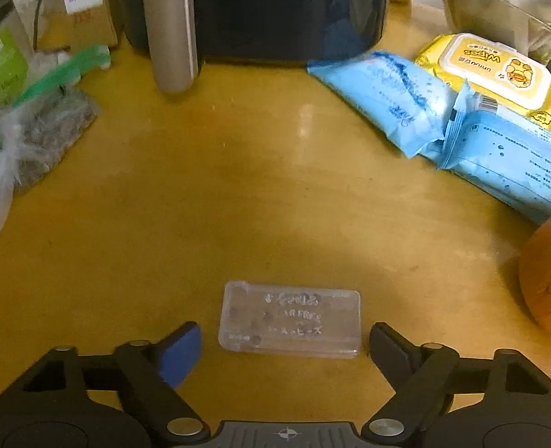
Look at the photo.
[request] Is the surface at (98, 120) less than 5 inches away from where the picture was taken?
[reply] no
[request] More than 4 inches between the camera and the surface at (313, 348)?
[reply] yes
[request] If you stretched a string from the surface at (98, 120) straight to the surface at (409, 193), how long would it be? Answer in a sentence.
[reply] Going straight from the surface at (98, 120) to the surface at (409, 193) covers 9.8 inches.
